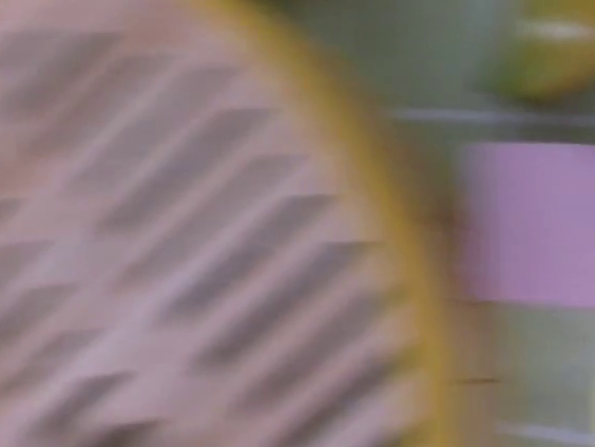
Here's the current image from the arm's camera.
Estimate how far from the lens the point at (53, 322) is.

Around 26.3 cm

does the point at (314, 0) sit further than 10 cm away from the lens
Reply YES or NO.

YES

Please give distance of the point at (53, 322) from the point at (301, 163).

Around 8.1 cm

How far does the point at (301, 163) lie from the point of view of this shot?

Around 23.6 cm

